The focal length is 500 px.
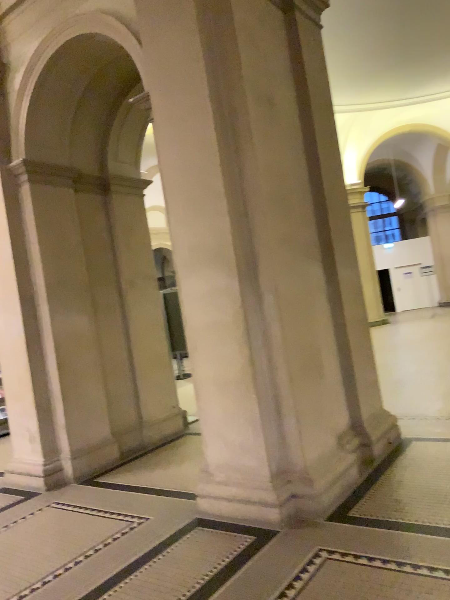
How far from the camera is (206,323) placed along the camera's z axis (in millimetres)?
3570

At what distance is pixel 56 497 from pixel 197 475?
4.22 ft

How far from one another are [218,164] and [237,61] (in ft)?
2.45

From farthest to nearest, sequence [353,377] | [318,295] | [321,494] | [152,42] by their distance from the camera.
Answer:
[353,377] → [318,295] → [152,42] → [321,494]

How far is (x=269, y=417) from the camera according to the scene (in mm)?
3447

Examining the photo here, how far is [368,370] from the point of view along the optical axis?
4.52m

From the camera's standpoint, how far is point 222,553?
3035mm

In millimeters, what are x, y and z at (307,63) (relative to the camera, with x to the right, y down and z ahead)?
(739, -2047, 4434)

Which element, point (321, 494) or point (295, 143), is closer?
point (321, 494)

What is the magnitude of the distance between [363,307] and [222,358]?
1.92 meters

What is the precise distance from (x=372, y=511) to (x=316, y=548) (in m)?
0.56

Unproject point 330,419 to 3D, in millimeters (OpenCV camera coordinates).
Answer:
(835, 988, 3908)

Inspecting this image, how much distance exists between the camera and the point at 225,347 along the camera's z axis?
3.50 m

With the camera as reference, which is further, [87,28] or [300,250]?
[87,28]

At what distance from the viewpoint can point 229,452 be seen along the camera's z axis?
3.54 metres

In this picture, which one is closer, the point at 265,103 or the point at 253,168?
the point at 253,168

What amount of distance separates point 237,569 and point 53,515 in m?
1.91

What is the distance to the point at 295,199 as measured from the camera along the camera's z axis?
3.85 meters

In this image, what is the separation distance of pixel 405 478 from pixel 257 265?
194 centimetres

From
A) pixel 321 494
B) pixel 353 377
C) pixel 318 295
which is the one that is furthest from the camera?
pixel 353 377

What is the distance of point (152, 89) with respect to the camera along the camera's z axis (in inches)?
148

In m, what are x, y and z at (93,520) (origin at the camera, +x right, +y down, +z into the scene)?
(-1.00, 1.74, 3.83)

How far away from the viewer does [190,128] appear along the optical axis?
3539mm
